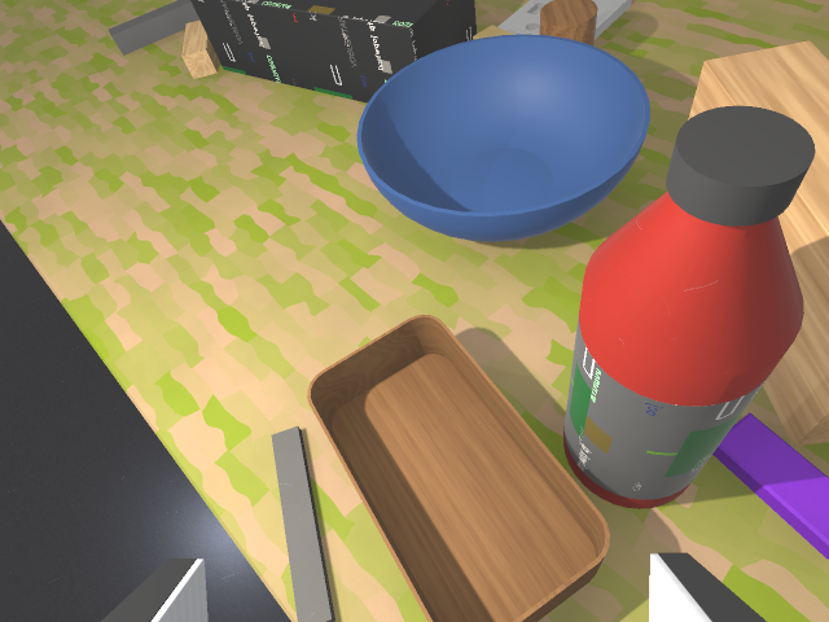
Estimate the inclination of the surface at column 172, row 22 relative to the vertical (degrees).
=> 0 degrees
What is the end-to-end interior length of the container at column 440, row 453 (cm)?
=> 14.6 cm
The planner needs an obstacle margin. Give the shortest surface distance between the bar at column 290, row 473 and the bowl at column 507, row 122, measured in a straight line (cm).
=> 14.2 cm
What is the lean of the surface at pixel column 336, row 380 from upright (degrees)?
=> 0 degrees
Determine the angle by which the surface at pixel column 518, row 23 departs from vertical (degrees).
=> 90 degrees
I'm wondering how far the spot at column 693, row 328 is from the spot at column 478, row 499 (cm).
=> 16.2 cm
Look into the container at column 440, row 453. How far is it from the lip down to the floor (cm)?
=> 3.9 cm
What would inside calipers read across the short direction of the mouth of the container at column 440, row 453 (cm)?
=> 8.0 cm
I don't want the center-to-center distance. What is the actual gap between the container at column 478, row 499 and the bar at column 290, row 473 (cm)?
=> 1.6 cm
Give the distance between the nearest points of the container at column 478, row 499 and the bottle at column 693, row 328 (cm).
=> 1.3 cm
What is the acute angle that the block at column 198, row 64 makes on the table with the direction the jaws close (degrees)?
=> 80 degrees
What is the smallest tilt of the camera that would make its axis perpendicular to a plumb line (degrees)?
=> 53 degrees
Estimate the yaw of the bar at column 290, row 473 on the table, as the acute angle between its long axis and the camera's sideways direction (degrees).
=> 73 degrees
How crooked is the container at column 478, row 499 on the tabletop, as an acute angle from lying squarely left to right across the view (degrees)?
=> 59 degrees
